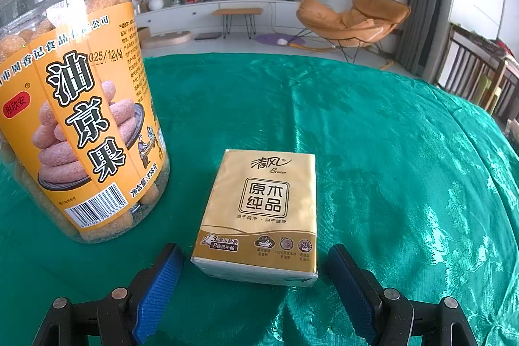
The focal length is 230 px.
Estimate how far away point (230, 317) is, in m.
0.099
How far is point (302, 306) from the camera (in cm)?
10.2
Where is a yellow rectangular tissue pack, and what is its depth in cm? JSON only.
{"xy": [258, 226], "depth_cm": 9.8}
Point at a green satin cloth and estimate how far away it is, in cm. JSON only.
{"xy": [424, 191], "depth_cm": 14.4}
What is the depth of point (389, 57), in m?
1.683
